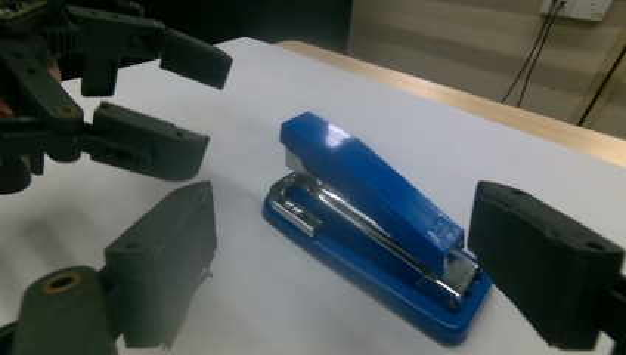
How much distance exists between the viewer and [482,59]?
1226 mm

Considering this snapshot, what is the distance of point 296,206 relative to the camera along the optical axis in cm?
19.1

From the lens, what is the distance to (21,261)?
179 mm

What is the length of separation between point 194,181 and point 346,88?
0.210 m

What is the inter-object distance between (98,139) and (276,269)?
4.15 inches

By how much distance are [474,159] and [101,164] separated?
0.297m

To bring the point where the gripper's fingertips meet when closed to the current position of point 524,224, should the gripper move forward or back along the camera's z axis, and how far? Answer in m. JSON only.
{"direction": "back", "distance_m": 0.044}

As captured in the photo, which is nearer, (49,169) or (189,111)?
(49,169)

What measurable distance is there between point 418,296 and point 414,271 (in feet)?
0.038

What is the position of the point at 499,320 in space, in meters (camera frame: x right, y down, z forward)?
(0.091, 0.069, 0.154)

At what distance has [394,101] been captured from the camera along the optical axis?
1.120 ft

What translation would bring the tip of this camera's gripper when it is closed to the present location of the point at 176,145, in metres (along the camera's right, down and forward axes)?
(-0.061, -0.019, 0.011)

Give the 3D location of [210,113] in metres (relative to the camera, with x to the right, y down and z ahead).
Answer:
(-0.101, -0.063, 0.318)

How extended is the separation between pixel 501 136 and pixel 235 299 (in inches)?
10.27

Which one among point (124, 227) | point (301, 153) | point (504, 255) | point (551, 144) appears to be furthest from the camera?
point (551, 144)

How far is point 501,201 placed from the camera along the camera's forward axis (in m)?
0.075

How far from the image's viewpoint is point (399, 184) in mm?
160

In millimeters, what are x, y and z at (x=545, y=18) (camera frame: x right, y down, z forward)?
(775, -526, 1058)

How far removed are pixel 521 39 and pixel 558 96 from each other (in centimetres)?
25.0

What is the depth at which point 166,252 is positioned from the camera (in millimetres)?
67

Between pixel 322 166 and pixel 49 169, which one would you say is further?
pixel 49 169

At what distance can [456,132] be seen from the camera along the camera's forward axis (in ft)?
0.956

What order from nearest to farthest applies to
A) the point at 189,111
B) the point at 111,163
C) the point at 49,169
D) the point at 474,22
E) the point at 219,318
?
1. the point at 111,163
2. the point at 219,318
3. the point at 49,169
4. the point at 189,111
5. the point at 474,22

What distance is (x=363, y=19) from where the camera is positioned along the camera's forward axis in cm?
145.3

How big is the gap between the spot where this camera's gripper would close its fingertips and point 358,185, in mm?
48

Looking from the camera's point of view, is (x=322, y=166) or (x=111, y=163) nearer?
(x=111, y=163)

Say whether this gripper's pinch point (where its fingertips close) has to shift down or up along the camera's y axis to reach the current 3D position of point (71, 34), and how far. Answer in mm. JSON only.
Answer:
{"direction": "up", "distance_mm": 75}
